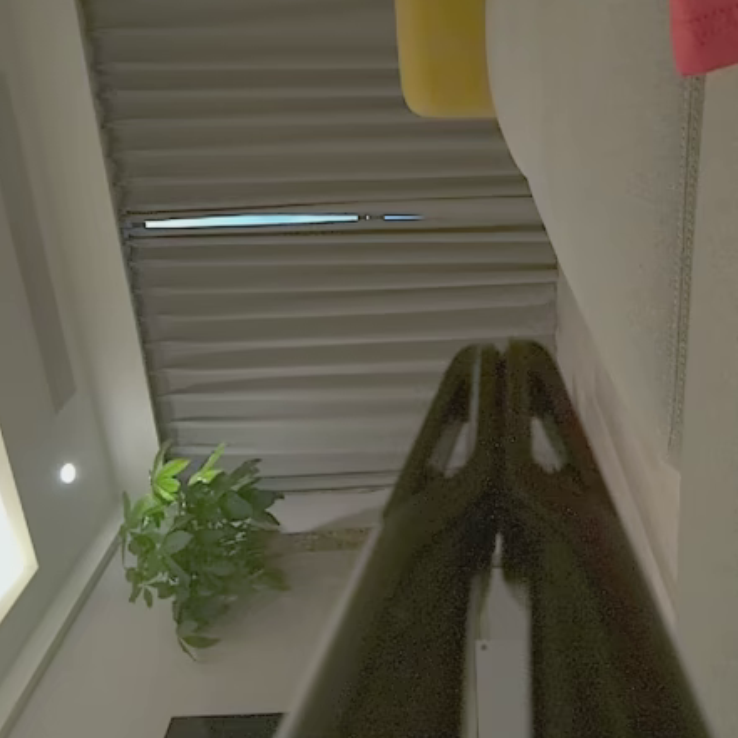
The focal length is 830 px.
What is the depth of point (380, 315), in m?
4.019
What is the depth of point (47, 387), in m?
3.644
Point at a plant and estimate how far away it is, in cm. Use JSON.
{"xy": [198, 526], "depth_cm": 339.1}
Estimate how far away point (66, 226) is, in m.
3.710
